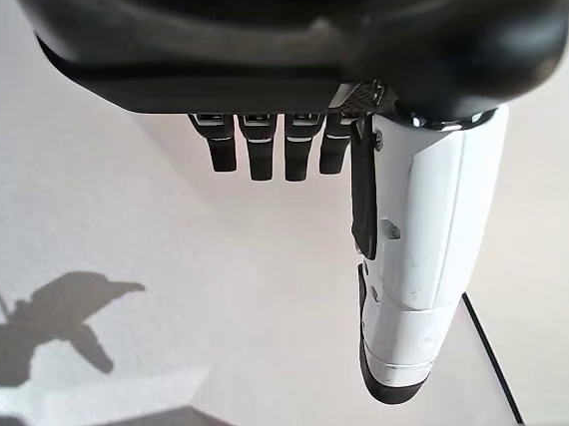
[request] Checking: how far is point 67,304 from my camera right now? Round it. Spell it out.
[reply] Twenty inches.
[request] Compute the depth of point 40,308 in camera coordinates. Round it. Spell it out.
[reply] Nineteen inches.
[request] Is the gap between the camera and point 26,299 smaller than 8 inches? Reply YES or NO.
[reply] NO.
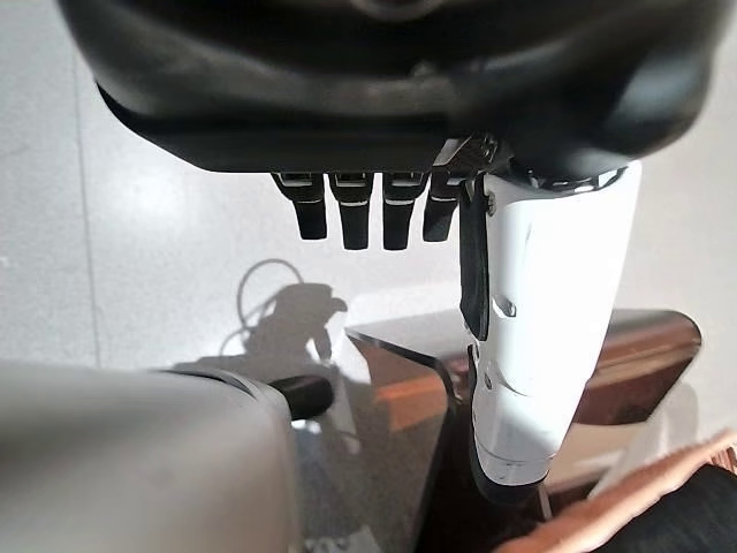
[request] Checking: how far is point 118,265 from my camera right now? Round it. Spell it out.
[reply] Twenty-one inches.
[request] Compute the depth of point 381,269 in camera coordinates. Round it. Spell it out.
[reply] Twenty-six inches.
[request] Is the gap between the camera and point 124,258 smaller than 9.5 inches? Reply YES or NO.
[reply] NO.
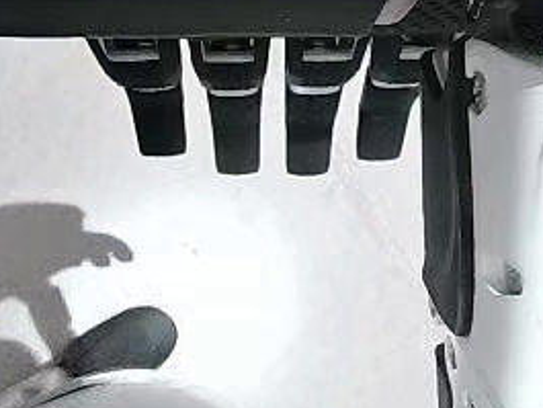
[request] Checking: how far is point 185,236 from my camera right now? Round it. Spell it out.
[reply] Twenty-one inches.
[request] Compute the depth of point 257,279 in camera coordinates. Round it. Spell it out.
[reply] Twenty-two inches.
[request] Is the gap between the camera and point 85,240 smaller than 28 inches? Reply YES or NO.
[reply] YES.
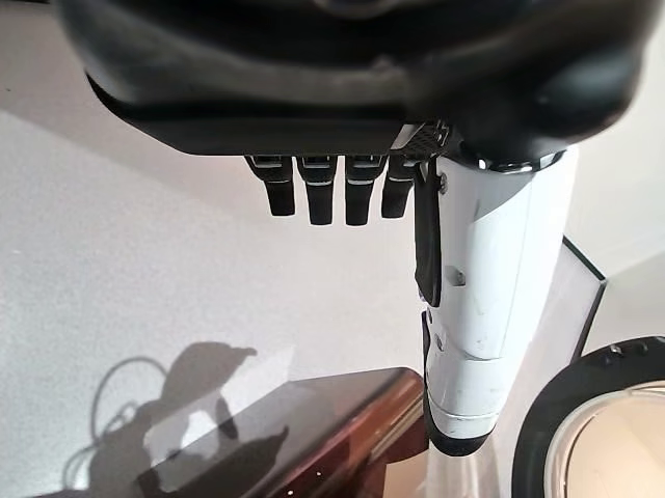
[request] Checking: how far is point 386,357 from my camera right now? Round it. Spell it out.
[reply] Thirty-one inches.
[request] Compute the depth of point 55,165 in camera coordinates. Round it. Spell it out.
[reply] Twenty-five inches.
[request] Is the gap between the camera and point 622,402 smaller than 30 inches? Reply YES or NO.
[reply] YES.
